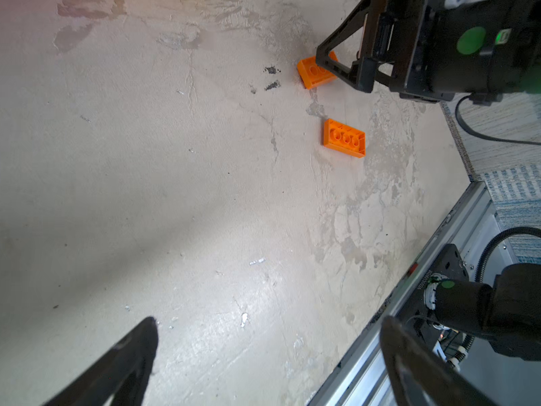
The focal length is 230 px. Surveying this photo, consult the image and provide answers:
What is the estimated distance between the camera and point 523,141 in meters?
0.42

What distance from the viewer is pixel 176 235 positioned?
19.5 centimetres

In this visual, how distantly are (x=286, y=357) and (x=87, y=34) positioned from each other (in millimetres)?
323

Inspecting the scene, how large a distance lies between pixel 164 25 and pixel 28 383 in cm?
27.8

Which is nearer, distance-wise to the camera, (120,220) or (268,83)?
(120,220)

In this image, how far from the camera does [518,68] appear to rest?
142mm

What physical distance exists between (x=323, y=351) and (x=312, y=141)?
223 mm

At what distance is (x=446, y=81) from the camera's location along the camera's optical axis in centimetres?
17.2

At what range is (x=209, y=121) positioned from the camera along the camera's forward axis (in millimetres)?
220

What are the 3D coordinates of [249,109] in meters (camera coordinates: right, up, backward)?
(-0.023, 0.095, -0.243)

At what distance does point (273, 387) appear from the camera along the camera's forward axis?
0.22m

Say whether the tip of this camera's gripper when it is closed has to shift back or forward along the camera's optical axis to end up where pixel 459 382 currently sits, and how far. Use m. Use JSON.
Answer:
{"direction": "back", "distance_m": 0.032}

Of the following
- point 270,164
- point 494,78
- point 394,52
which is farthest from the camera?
point 270,164

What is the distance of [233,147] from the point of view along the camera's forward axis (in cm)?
22.9

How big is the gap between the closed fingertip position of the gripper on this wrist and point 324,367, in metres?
0.20

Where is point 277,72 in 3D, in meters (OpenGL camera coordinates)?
(0.008, 0.145, -0.266)

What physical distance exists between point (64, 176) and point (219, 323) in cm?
16.3

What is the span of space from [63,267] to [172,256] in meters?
0.07

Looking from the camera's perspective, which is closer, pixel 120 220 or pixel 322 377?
pixel 120 220

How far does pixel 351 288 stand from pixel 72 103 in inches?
12.65

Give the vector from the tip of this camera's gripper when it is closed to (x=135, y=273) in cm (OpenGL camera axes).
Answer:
(-10.4, -0.3, -8.2)

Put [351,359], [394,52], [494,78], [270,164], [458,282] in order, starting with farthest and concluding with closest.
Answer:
1. [458,282]
2. [351,359]
3. [270,164]
4. [394,52]
5. [494,78]

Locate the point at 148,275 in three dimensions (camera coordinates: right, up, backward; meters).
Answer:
(-0.097, -0.054, -0.182)

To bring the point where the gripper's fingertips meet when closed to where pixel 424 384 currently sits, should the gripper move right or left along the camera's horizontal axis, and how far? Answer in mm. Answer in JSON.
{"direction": "right", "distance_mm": 50}

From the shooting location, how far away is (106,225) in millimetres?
172

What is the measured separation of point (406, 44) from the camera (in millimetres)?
166

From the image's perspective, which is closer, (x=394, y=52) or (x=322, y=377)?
(x=394, y=52)
